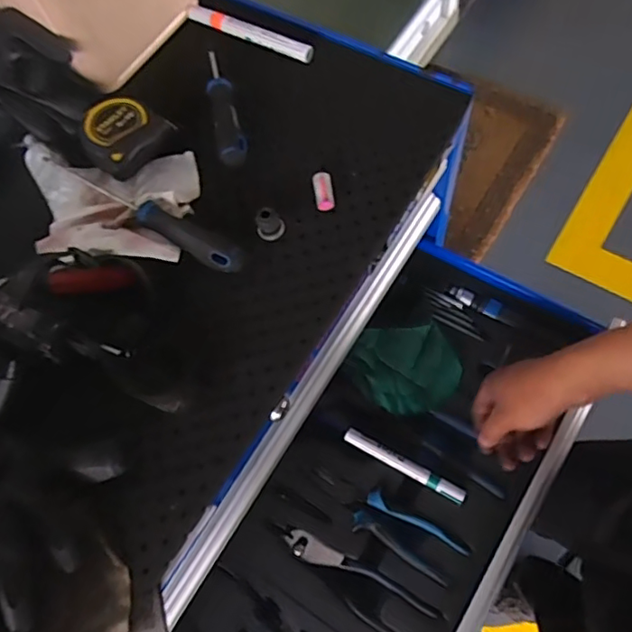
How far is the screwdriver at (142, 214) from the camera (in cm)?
48.5
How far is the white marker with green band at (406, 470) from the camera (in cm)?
62.8
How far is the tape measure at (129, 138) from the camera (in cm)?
50.1
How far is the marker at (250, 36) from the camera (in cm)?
56.6
